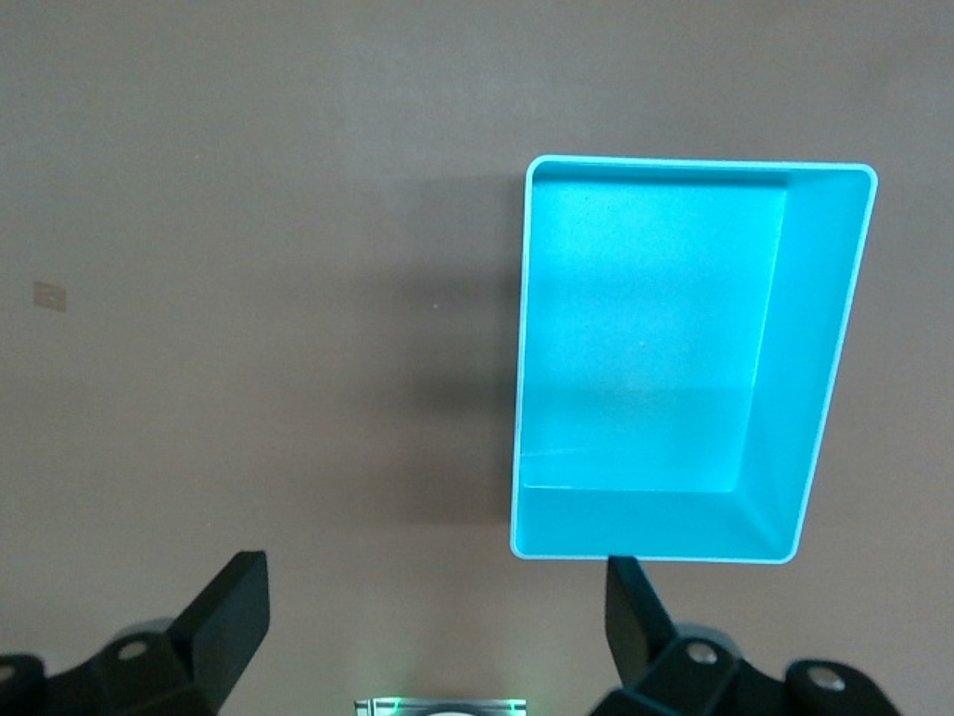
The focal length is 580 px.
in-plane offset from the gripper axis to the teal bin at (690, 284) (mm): right by 201, up by 86
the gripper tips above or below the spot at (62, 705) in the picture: above
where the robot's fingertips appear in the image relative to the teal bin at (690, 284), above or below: below
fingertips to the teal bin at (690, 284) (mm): 419
